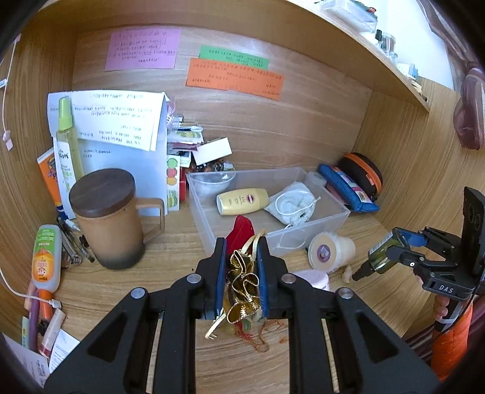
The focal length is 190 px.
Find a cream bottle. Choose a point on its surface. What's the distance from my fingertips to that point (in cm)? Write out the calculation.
Where the fingertips would meet: pixel (242, 244), depth ≈ 13.1 cm
Cream bottle: pixel (239, 201), depth ≈ 34.6 cm
Ahead = object depth − fingertip depth = 34.6 − 13.1 = 21.5 cm
Right of the fingertips ≈ -0.5 cm
Down from the fingertips ≈ -2.5 cm
Distance = √(ahead² + right² + down²) = √(21.5² + (-0.5)² + (-2.5)²) = 21.7 cm
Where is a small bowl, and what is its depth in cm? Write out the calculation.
Position in the image: (214, 184)
Opposite edges: (193, 185), (230, 182)
Size in pixels = √((230 − 193)² + (185 − 182)²) = 37 px
Physical size ≈ 7.0 cm
Distance from the camera = focal length × physical size ÷ size in pixels = 190 × 7.0 ÷ 37 = 35.9 cm
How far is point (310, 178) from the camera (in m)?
0.385
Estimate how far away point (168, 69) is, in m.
0.279
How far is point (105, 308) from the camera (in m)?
0.154
